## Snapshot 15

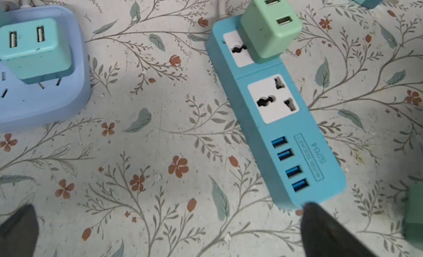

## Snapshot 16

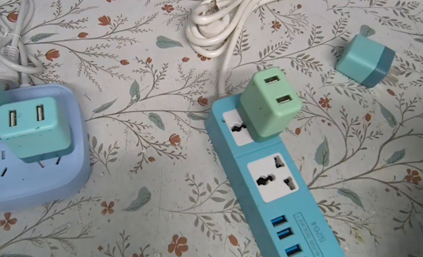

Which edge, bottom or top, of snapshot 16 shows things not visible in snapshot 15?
top
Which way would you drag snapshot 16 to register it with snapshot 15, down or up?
up
